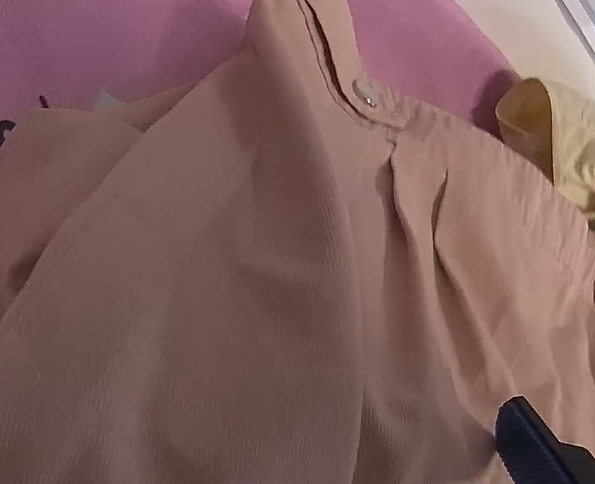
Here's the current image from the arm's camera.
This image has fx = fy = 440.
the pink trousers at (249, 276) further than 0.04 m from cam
yep
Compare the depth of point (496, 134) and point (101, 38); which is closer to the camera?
point (101, 38)
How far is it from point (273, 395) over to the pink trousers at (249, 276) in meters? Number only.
0.026
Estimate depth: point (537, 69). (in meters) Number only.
0.304
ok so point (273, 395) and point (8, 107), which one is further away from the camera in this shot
point (8, 107)
